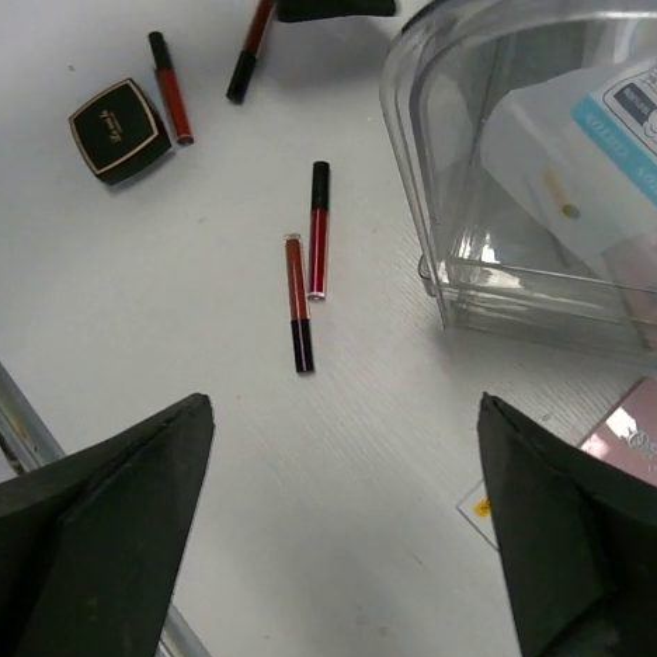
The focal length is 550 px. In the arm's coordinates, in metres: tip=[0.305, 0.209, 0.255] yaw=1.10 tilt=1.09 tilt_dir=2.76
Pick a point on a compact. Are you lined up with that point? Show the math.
Compact: pixel (120, 134)
Where the gripper would land if lowered vertically: (417, 434)
Error right in the image ≈ -0.227 m
Error up in the image ≈ 0.227 m
Image right, in the arm's axes = (cos(yaw), sin(yaw)) = (cos(1.10), sin(1.10)) = (0.454, 0.891)
Image up, in the arm's axes = (-sin(yaw), cos(yaw)) = (-0.891, 0.454)
Move = error right × image right + error up × image up = -0.227 × (0.454, 0.891) + 0.227 × (-0.891, 0.454) = (-0.305, -0.099) m
Goal = tip + move = (0.305, 0.209) + (-0.305, -0.099) = (0.000, 0.110) m
Distance to move = √((-0.305)² + (-0.099)²) = 0.321 m
Lined up (within 0.02 m)? 0.321 ≥ 0.02, so no
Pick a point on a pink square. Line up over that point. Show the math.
Pink square: pixel (650, 435)
Where the gripper would land if lowered vertically: (417, 434)
Error right in the image ≈ 0.152 m
Error up in the image ≈ 0.000 m
Image right, in the arm's axes = (cos(yaw), sin(yaw)) = (cos(1.10), sin(1.10)) = (0.454, 0.891)
Image up, in the arm's axes = (-sin(yaw), cos(yaw)) = (-0.891, 0.454)
Move = error right × image right + error up × image up = 0.152 × (0.454, 0.891) + 0.000 × (-0.891, 0.454) = (0.069, 0.135) m
Goal = tip + move = (0.305, 0.209) + (0.069, 0.135) = (0.374, 0.344) m
Distance to move = √(0.069² + 0.135²) = 0.152 m
Lined up before moving (within 0.02 m)? 0.152 ≥ 0.02, so no
